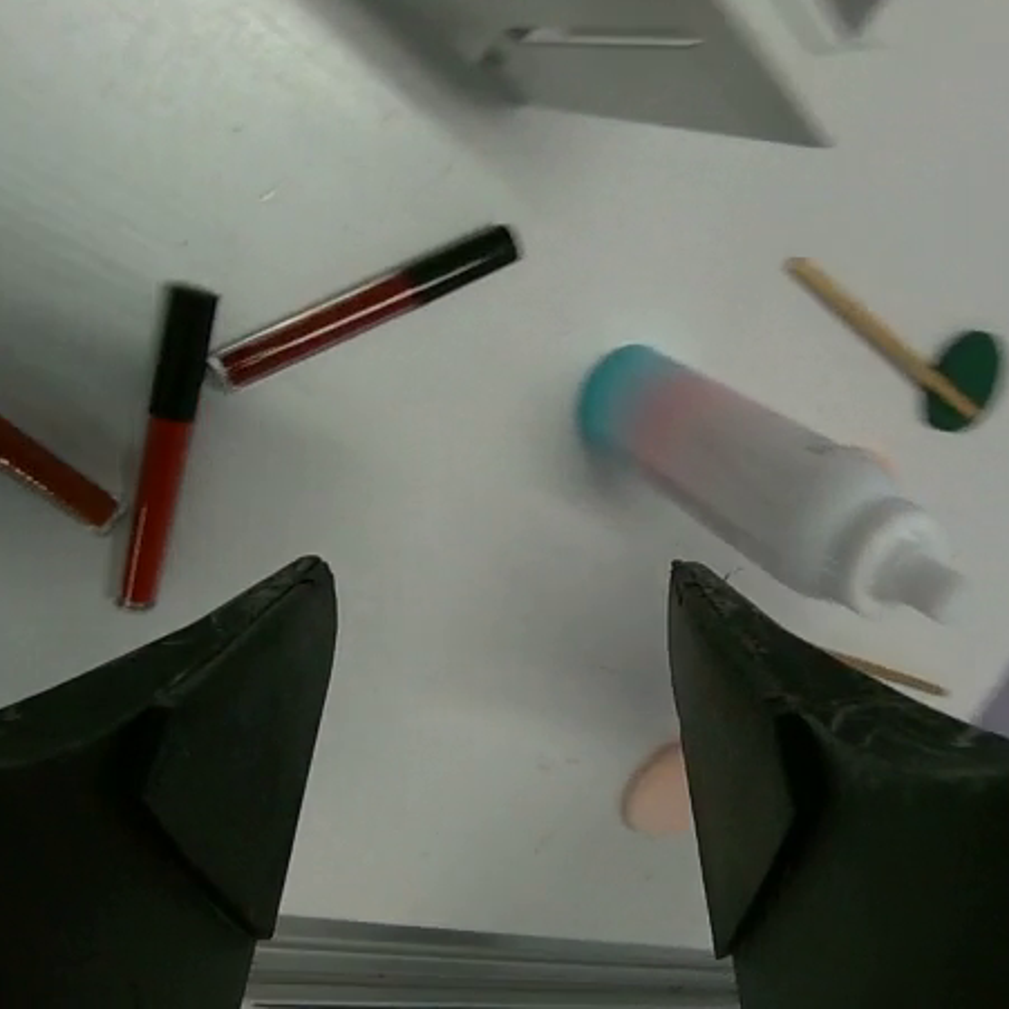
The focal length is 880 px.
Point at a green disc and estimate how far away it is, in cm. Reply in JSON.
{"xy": [972, 361], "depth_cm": 43.6}
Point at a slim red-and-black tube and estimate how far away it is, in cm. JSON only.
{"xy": [191, 314], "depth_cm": 24.9}
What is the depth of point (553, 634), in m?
0.383
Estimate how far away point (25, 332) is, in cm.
23.9
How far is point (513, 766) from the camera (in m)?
0.406
